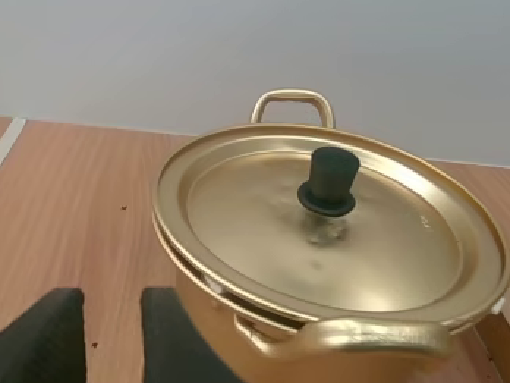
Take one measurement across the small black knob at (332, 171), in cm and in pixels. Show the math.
True size ≈ 3.3 cm
Edges: (322, 214), (339, 147)
Size in the image = √((339 − 322)² + (214 − 147)²) = 69 px
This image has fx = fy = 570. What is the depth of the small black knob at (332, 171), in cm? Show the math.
Depth = focal length × true size / size in the image = 570 × 3.3 / 69 = 27.3 cm
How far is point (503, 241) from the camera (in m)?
0.268
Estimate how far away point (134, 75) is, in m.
0.469
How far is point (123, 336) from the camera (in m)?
0.296
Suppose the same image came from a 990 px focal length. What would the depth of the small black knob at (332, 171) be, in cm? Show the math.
Depth = focal length × true size / size in the image = 990 × 3.3 / 69 = 47.3 cm
